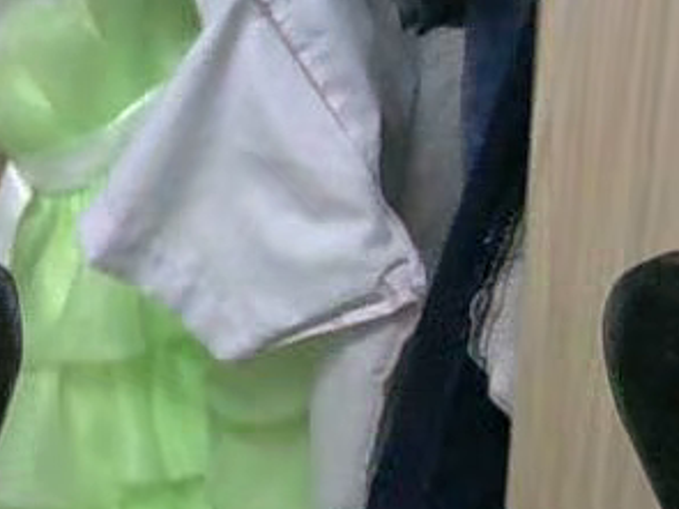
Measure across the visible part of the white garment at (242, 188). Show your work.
Actual size ≈ 13.3 cm
Edges: (110, 177), (388, 201)
Size in pixels = √((388 − 110)² + (201 − 177)²) = 279 px
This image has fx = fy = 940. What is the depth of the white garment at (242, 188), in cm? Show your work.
Depth = focal length × actual size ÷ size in pixels = 940 × 13.3 ÷ 279 = 44.8 cm
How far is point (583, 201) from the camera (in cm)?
19.3
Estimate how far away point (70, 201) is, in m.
0.630
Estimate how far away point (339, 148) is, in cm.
42.0
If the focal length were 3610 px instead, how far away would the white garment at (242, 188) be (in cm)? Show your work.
Depth = focal length × actual size ÷ size in pixels = 3610 × 13.3 ÷ 279 = 172.1 cm
